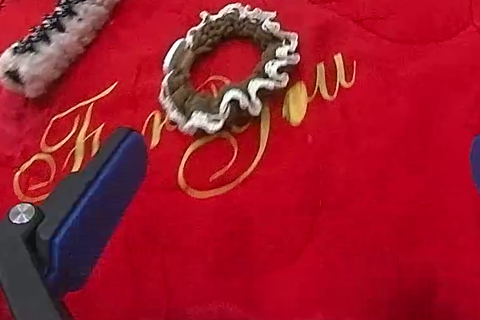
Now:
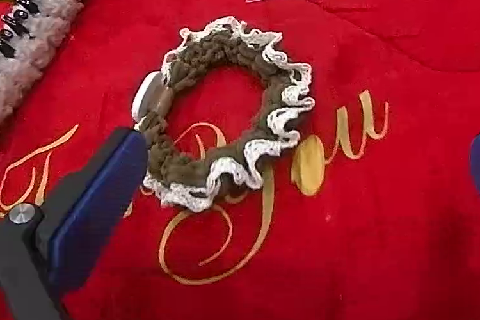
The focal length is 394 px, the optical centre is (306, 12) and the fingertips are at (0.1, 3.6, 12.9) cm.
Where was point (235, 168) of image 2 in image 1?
[241, 96]
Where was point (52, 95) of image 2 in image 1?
[94, 63]
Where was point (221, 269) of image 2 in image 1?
[227, 180]
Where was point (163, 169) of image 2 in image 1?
[187, 103]
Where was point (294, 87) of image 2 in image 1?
[285, 47]
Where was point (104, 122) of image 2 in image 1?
[137, 80]
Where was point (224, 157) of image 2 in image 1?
[233, 89]
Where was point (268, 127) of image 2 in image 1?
[265, 72]
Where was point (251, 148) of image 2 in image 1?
[252, 84]
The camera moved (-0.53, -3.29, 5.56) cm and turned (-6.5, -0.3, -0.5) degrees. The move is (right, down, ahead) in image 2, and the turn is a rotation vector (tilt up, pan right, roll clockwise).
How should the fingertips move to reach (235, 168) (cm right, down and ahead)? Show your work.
Same point in image 1: (241, 96)
Lens distortion: noticeable, but triangulation still works here
Without the rotation = (241, 96) rotated by (6.5, 0.3, 0.5) degrees = (244, 50)
Shift in y = 50 − 168 = -118 px
Pixels from centre = 50 − 12 = 38 px
Depth = (focal length × move down − pixels from centre × move ahead) / shift = (394 × (-3.29) − 38 × 5.56) / (-118) = (-1296.26 − 211.28) / (-118) = -1507.54 / (-118) = 12.8 cm
Right of the camera ≈ -2.5 cm
Down from the camera ≈ 5.4 cm
Offset = (right, down, depth) − fingertips = (-2.5, 5.4, 12.8) − (0.1, 3.6, 12.9) = (-2.6, 1.8, -0.1) cm
Is that point where the fingertips would close? maybe
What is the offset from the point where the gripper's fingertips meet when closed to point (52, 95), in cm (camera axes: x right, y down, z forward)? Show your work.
Same point in image 1: (94, 63)
Lens distortion: too large to triangulate
Depth ≈ 15.2 cm
Right of the camera ≈ -11.8 cm
Down from the camera ≈ 3.8 cm
Offset = (right, down, depth) − fingertips = (-11.8, 3.8, 15.2) − (0.1, 3.6, 12.9) = (-11.9, 0.2, 2.3) cm
Is that point where the fingertips would close? no
